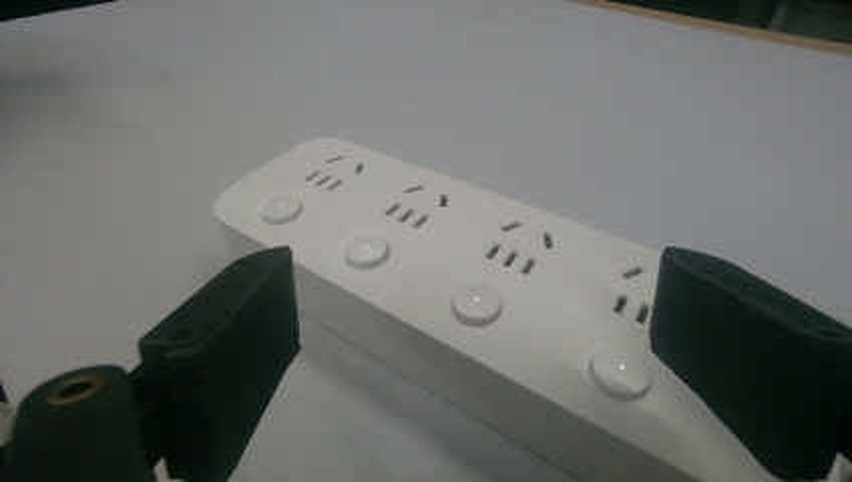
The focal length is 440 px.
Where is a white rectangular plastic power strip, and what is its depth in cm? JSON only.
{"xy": [483, 292], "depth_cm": 13.4}
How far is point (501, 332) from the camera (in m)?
0.12
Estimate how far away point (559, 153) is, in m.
0.25
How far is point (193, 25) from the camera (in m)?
0.44
